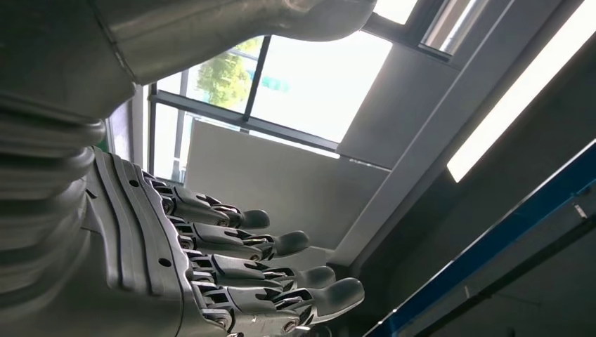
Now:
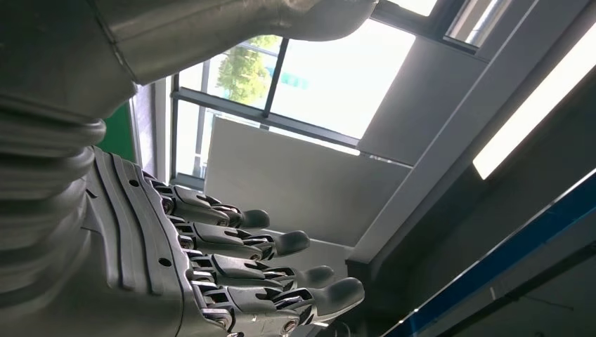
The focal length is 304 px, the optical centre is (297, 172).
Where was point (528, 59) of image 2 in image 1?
[497, 67]
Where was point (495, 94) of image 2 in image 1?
[467, 100]
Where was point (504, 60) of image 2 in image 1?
[475, 67]
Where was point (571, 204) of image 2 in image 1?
[536, 205]
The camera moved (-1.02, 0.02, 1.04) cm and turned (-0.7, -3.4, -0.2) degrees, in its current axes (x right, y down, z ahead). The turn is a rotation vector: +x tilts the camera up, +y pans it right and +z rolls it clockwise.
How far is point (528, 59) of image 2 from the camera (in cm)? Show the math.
Match in image 1: (497, 67)
Lens distortion: small
Without the rotation = (497, 67) rotated by (0.7, 3.4, 0.2) degrees = (525, 59)
Parallax in x = 525 − 528 = -3 px, too small to triangulate
Estimated depth ≈ 195.9 cm
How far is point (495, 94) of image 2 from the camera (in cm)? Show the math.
Match in image 1: (467, 100)
Lens distortion: small
Without the rotation = (467, 100) rotated by (0.7, 3.4, 0.2) degrees = (492, 94)
Parallax in x = 492 − 495 = -3 px, too small to triangulate
Estimated depth ≈ 210.5 cm
